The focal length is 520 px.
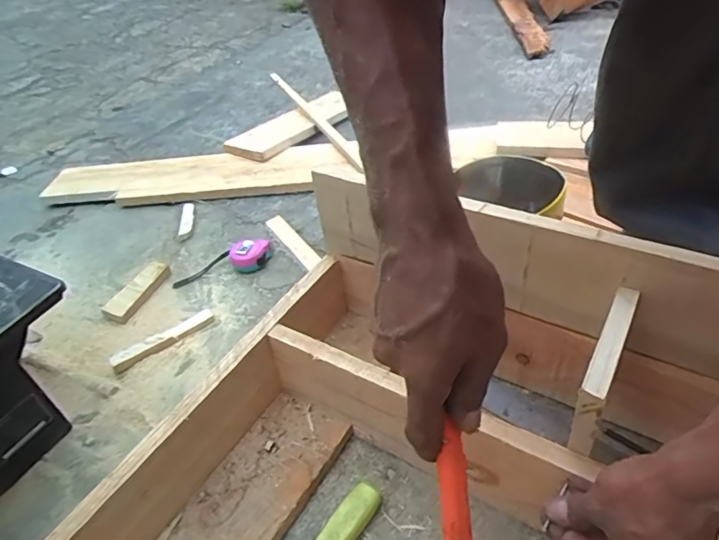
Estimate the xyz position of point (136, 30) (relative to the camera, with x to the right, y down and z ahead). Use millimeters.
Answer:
(-823, -886, 1930)

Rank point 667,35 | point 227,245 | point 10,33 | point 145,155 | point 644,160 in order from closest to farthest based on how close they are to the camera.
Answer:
point 667,35 < point 644,160 < point 227,245 < point 145,155 < point 10,33

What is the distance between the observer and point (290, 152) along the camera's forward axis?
1.039 m

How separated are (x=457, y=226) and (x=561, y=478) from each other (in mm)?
300

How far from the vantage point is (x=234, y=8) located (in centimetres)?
211.0

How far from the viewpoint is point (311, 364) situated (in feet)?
1.757

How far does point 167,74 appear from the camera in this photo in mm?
1581

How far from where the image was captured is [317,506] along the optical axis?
0.534 m

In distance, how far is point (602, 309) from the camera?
478mm

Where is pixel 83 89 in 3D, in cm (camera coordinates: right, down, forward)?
(-79.2, -51.7, 149.7)

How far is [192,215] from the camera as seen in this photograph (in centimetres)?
94.0

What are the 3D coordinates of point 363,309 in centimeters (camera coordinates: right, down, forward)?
(0.6, 5.3, 69.0)

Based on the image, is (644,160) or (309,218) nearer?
(644,160)

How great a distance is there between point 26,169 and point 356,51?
1.120 metres

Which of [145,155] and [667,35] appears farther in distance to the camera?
[145,155]

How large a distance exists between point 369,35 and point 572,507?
14.01 inches

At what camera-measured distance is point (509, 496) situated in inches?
18.98

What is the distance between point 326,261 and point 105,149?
2.650 ft

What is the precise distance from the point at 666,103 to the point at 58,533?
59.1 cm

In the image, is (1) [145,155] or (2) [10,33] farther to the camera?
(2) [10,33]

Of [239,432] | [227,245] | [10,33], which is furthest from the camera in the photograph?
[10,33]

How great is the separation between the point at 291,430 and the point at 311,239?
1.224ft

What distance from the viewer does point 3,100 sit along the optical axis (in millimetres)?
1416
